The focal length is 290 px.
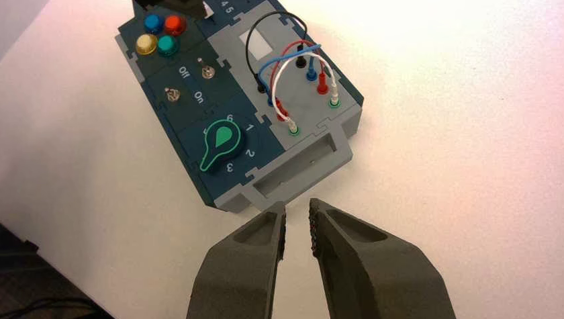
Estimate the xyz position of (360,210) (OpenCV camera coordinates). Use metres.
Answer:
(0.104, 0.068, 0.378)

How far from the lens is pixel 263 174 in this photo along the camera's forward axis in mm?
322

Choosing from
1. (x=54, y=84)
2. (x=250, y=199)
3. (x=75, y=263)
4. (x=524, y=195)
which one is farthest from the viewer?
(x=54, y=84)

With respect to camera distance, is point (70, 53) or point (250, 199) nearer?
point (250, 199)

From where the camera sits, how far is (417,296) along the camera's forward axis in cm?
7.0

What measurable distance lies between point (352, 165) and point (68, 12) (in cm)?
64.1

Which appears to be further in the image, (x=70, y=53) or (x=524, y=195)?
(x=70, y=53)

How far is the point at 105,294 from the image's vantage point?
403 mm

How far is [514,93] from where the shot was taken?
38.6 centimetres

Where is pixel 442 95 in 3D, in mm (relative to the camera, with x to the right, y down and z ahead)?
(228, -91, 402)

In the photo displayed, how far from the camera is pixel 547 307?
12.46 inches

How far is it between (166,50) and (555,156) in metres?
0.52

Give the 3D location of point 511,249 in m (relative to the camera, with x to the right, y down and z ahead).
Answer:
(0.273, 0.107, 0.337)

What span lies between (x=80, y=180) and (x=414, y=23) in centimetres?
58.9

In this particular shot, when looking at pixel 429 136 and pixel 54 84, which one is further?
pixel 54 84

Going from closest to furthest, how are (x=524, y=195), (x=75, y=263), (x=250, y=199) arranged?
(x=250, y=199) < (x=524, y=195) < (x=75, y=263)

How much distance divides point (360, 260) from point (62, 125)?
59.2 centimetres

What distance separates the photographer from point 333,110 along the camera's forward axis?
329 mm

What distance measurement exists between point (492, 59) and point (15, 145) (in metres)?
0.79

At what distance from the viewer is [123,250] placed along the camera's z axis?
1.365 ft

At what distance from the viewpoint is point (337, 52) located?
448mm

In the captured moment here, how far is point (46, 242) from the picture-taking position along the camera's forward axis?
44.0cm

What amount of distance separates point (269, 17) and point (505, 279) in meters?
0.43
